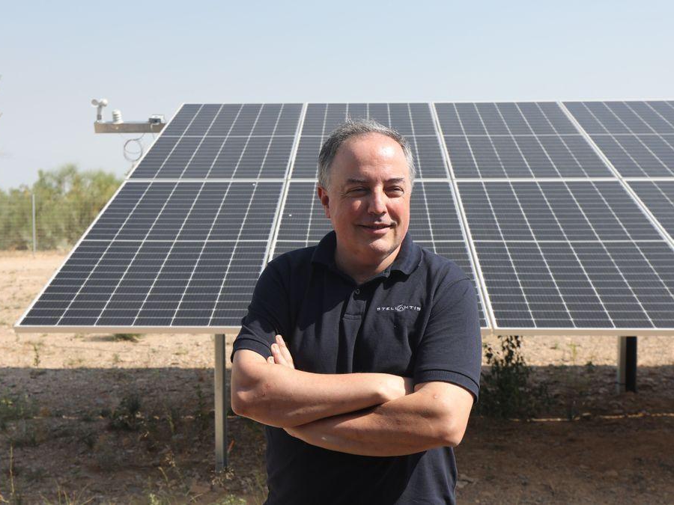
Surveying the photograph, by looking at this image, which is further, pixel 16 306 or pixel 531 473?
pixel 16 306

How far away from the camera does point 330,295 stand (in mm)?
3026

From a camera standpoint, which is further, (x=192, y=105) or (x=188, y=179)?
(x=192, y=105)

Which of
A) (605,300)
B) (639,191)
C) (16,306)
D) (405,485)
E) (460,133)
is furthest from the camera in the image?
(16,306)

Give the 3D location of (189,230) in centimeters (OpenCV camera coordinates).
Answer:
(-163, -24, 839)

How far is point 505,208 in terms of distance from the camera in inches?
344

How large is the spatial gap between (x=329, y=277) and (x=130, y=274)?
4.87 meters

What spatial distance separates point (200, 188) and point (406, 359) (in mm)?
6936

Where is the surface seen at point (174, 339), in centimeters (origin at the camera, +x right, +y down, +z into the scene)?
(-314, 167, 1462)

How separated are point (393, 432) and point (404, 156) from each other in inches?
42.9

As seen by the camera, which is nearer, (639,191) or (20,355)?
(639,191)

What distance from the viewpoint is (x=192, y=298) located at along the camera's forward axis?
703cm

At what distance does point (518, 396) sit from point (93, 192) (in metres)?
33.2

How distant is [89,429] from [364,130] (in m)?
7.51

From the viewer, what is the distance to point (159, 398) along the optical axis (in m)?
10.7

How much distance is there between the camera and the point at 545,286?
7.16 m

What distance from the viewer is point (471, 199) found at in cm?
898

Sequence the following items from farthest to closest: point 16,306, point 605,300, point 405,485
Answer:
point 16,306 > point 605,300 > point 405,485

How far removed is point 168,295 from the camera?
23.5 ft

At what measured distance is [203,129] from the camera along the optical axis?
11.8m

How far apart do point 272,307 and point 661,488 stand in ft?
19.4

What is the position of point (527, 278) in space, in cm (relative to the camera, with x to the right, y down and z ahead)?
(184, 25, 727)

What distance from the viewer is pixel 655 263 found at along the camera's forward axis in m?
7.53
